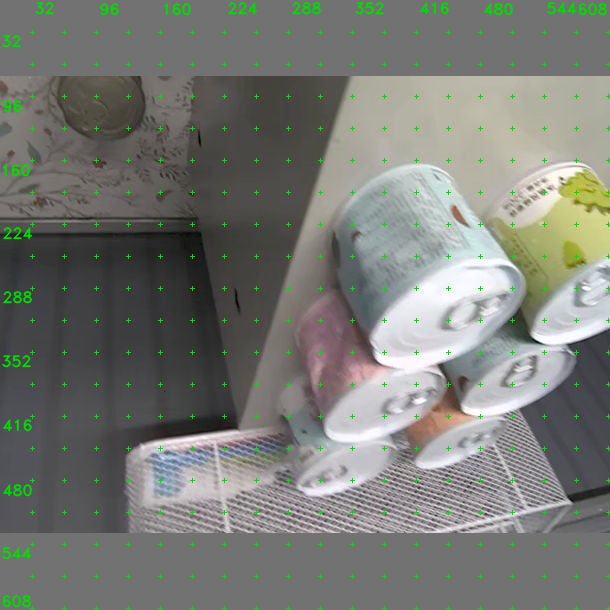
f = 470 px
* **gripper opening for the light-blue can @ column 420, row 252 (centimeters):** 6.8
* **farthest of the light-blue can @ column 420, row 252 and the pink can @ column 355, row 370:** pink can
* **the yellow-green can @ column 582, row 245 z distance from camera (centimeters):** 22.8
